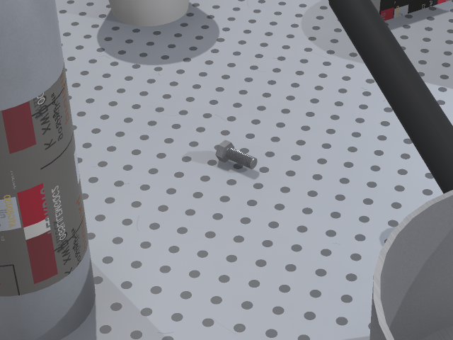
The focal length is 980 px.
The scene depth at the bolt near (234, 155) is 64.2 cm.
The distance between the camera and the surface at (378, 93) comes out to 71.2 cm.
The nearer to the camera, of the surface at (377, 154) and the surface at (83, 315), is the surface at (83, 315).
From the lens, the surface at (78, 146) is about 66.7 cm away.
